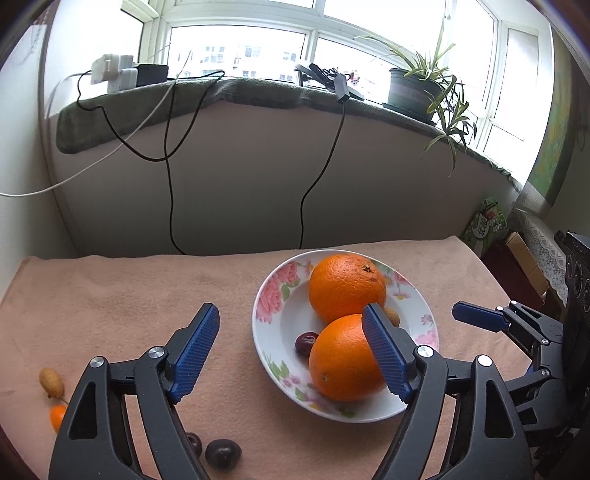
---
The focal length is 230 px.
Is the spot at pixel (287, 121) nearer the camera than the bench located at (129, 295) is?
No.

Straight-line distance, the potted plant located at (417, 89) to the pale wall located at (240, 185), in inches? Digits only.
17.4

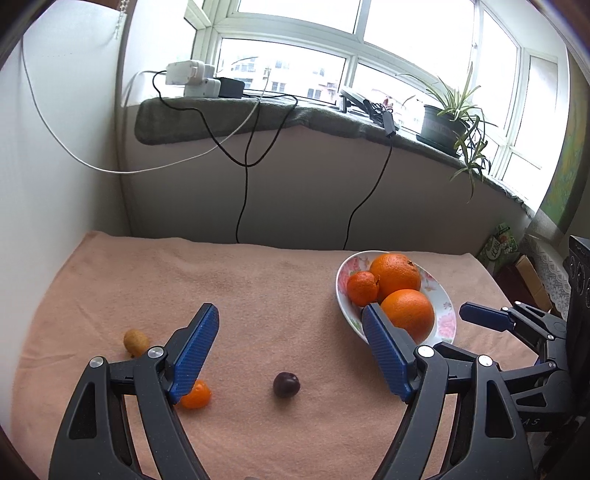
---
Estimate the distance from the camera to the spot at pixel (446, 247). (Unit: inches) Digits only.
24.8

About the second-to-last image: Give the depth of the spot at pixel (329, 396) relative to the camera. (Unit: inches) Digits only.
5.0

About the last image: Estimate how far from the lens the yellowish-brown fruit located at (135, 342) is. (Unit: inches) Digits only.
6.2

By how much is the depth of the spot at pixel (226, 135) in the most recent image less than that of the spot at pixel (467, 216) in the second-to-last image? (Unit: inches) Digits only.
10.9

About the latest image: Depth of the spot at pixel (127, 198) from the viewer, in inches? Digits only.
15.2

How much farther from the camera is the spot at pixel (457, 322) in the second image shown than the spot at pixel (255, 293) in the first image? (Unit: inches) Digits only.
1.5

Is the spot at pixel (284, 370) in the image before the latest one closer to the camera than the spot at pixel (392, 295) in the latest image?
Yes.

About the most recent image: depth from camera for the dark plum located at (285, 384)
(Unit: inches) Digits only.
6.5

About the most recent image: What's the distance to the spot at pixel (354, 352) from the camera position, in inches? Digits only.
8.6

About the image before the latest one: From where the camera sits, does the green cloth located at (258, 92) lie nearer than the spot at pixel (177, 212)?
Yes.

